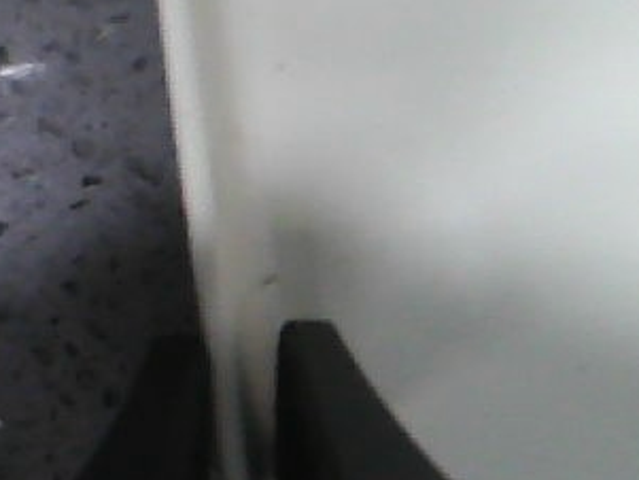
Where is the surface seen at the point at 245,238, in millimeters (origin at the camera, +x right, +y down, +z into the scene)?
(-9, 0, 130)

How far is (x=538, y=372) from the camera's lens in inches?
5.37

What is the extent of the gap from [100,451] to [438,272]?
0.057 metres

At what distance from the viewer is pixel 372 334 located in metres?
0.134

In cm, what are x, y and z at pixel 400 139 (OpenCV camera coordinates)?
(1.0, -1.3, 13.1)

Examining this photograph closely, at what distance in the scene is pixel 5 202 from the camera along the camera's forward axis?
127 millimetres

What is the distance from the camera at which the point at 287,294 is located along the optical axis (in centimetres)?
13.2

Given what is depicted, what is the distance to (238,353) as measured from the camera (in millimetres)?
131

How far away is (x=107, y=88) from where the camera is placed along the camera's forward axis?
126 mm

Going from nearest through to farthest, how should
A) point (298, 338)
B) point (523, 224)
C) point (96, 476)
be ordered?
1. point (96, 476)
2. point (298, 338)
3. point (523, 224)

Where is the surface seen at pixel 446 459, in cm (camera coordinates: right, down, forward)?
(1.6, 2.7, 13.7)

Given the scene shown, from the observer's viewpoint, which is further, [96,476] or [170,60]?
[170,60]

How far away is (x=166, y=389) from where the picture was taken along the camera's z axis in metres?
0.100

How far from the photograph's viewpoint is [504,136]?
13.3 centimetres

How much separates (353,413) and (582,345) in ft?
0.163

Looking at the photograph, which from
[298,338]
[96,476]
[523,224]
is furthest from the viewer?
[523,224]

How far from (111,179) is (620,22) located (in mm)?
66

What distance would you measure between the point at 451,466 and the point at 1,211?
65mm

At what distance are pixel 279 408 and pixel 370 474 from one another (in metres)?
0.018

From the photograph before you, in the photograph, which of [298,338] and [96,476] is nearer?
[96,476]

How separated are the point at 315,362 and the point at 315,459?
18mm

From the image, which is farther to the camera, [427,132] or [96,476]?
[427,132]

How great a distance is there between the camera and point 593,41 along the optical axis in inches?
5.22
